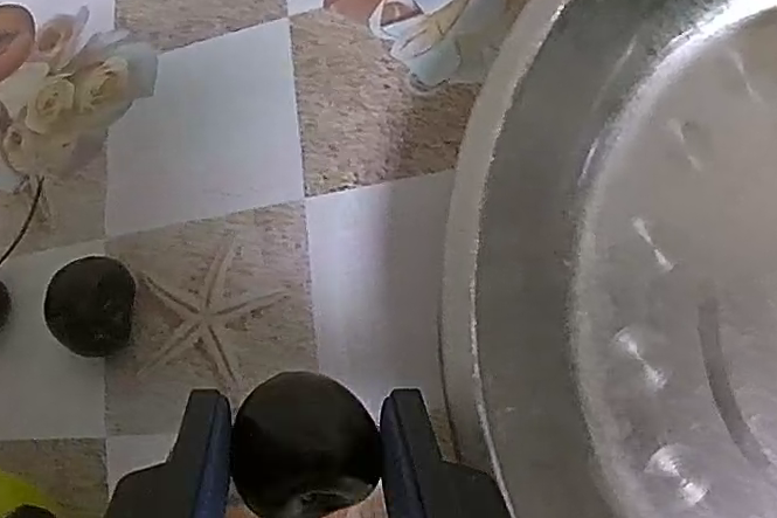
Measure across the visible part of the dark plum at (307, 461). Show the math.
True span ≈ 2.7 cm
Edge pixels: (277, 373), (326, 515)
Apparent span = sqrt((326 - 277)^2 + (515 - 373)^2) = 150 px
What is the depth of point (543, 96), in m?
0.157
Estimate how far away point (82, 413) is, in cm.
20.4
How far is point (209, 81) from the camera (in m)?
0.223
